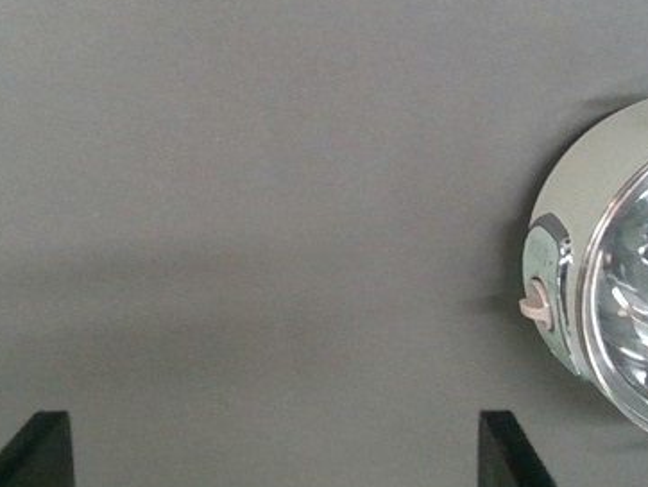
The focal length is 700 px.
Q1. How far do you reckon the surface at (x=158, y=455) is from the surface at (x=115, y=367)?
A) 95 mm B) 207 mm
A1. A)

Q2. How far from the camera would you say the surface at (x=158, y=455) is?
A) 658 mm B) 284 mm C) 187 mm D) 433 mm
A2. A)

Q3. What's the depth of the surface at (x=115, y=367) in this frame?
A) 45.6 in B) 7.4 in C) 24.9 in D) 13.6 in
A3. C)

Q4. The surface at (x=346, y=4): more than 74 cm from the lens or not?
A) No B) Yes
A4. A)

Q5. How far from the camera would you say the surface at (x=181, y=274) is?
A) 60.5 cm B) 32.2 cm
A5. A)

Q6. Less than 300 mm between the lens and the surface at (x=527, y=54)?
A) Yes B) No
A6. B)

